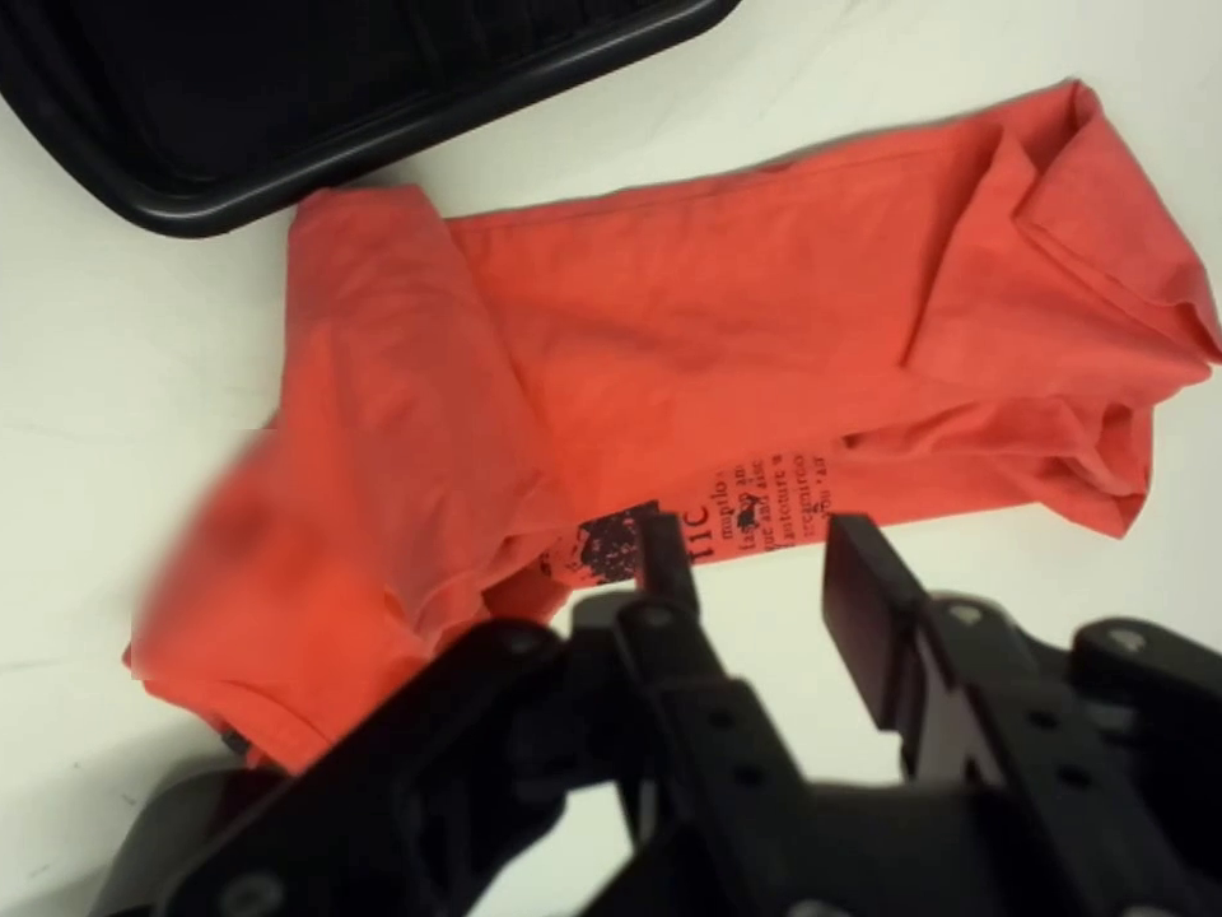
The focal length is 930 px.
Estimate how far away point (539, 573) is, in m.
0.399
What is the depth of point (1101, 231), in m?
0.348
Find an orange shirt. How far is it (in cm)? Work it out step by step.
Position in the image: (726, 317)
Edges: (197, 513), (1182, 233)
Span in pixels = √((1182 - 197)² + (513 - 233)²) = 1024 px
Actual span ≈ 39.5 cm
Depth = focal length × actual span / span in pixels = 930 × 39.5 / 1024 = 35.9 cm
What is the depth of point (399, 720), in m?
0.104
